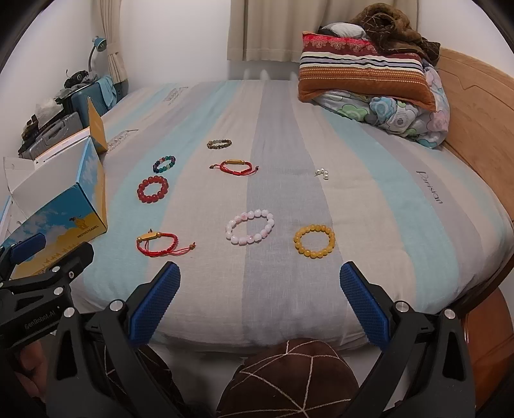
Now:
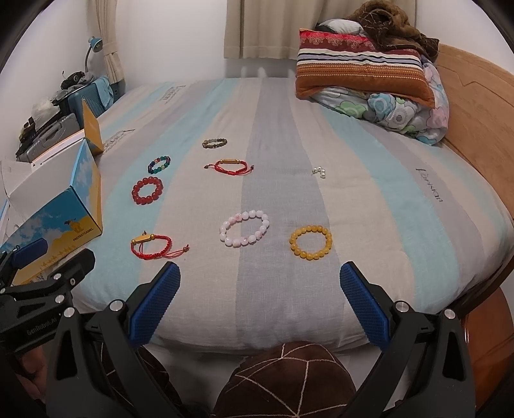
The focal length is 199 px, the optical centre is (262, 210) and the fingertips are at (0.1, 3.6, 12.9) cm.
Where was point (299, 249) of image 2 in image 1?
[303, 247]
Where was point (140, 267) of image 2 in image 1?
[146, 264]
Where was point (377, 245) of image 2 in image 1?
[379, 244]
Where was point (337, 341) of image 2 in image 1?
[340, 338]
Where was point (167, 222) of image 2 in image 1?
[173, 220]
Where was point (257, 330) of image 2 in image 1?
[263, 327]
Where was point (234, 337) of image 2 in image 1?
[239, 334]
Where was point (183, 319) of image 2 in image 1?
[189, 316]
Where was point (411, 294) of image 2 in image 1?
[412, 291]
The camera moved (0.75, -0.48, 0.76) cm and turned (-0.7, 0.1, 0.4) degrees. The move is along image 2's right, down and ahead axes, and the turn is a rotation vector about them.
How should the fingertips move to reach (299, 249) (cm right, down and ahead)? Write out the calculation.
Same point in image 1: (303, 247)
Lens distortion: small
With the camera's turn undone = (303, 247) rotated by (0.7, -0.1, -0.4) degrees = (303, 244)
Shift in y = 244 − 249 = -5 px, too small to triangulate
Estimated depth ≈ 28.2 cm
Right of the camera ≈ 5.3 cm
Down from the camera ≈ 5.7 cm
Offset = (right, down, depth) − fingertips = (5.3, 5.7, 28.2) − (0.1, 3.6, 12.9) = (5.2, 2.1, 15.3) cm
If I closed now, would that point be between the fingertips? no
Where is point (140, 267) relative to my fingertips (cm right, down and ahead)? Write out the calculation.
Same point in image 1: (146, 264)
Lens distortion: too large to triangulate
Estimated depth ≈ 24.7 cm
Right of the camera ≈ -18.3 cm
Down from the camera ≈ 8.5 cm
Offset = (right, down, depth) − fingertips = (-18.3, 8.5, 24.7) − (0.1, 3.6, 12.9) = (-18.4, 4.9, 11.8) cm
If I closed now, would that point be between the fingertips? no
